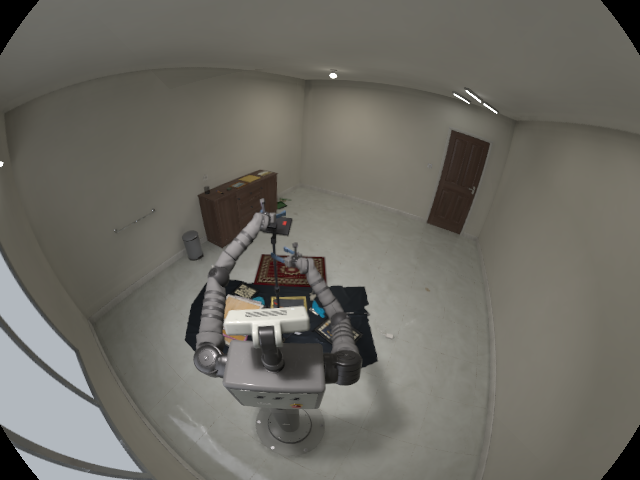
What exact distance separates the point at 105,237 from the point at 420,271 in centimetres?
416.5

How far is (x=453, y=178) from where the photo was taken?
11.854 ft

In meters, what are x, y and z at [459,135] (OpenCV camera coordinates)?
(2.526, -1.892, 3.172)

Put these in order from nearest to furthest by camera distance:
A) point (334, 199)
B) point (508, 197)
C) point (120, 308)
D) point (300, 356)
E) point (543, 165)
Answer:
point (300, 356) → point (543, 165) → point (120, 308) → point (508, 197) → point (334, 199)

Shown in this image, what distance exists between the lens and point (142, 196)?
2.042 meters

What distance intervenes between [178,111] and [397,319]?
3.626 metres

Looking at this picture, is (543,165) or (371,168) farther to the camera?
(371,168)

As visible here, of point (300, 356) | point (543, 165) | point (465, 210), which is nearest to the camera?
point (300, 356)

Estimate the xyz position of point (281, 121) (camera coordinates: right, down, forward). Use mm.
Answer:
(-753, -2317, 3890)

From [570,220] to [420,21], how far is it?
78.72 inches

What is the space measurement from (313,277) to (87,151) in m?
2.538

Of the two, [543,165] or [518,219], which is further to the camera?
[518,219]

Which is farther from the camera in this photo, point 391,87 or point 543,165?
point 391,87

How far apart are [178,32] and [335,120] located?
12.362ft

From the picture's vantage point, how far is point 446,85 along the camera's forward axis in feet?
6.998

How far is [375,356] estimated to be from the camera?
191.4 centimetres

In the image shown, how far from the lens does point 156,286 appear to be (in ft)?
7.677

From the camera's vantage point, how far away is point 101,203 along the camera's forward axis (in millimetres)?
1558

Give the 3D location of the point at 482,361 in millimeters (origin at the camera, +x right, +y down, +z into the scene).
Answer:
(1810, 1353, 1752)

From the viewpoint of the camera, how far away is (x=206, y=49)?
1319 mm

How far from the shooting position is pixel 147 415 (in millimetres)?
1076

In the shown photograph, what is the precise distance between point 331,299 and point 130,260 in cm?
264.7

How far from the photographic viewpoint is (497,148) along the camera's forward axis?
2.888 m
